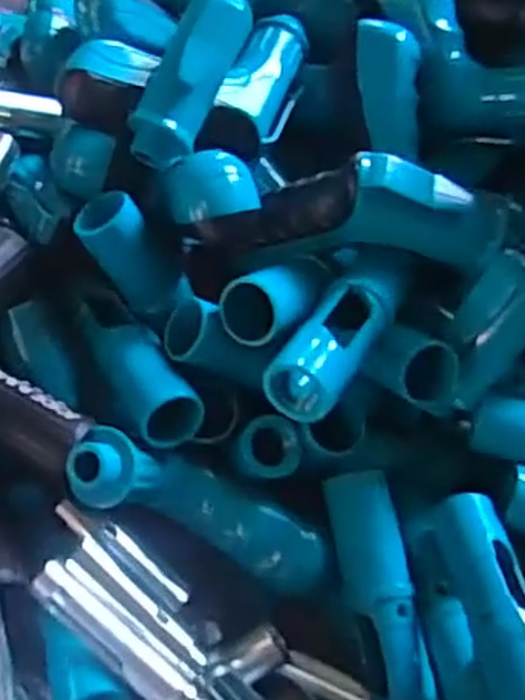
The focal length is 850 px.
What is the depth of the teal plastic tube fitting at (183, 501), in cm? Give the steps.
Endpoints: (68, 452), (328, 567)
Actual span ≈ 12.8 cm
Span in pixels = √((328 − 68)² + (567 − 452)²) = 284 px
Distance = focal length × actual span / span in pixels = 850 × 12.8 / 284 = 38.3 cm
